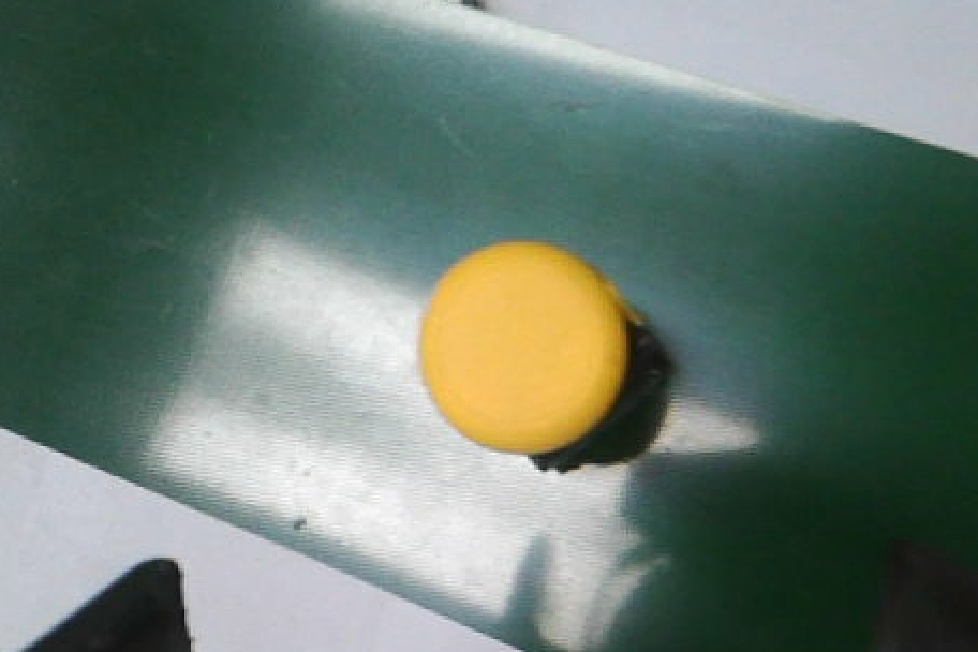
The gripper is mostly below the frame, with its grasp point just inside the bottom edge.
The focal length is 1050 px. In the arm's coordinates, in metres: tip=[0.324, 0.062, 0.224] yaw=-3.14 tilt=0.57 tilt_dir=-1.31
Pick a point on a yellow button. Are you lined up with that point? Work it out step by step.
Yellow button: pixel (526, 327)
Going straight down, the gripper lands at: (643, 585)
Offset right in the image ≈ -0.004 m
Offset up in the image ≈ 0.036 m
Image right, in the arm's axes = (cos(yaw), sin(yaw)) = (cos(-3.14), sin(-3.14)) = (-1.000, -0.002)
Image up, in the arm's axes = (-sin(yaw), cos(yaw)) = (0.002, -1.000)
Move = offset right · image right + offset up · image up = -0.004 · (-1.000, -0.002) + 0.036 · (0.002, -1.000) = (0.004, -0.036) m
Goal = tip + move = (0.324, 0.062) + (0.004, -0.036) = (0.328, 0.026) m
Length of the move = √(0.004² + (-0.036)²) = 0.036 m
Lined up (within 0.02 m)? 0.036 ≥ 0.02, so no
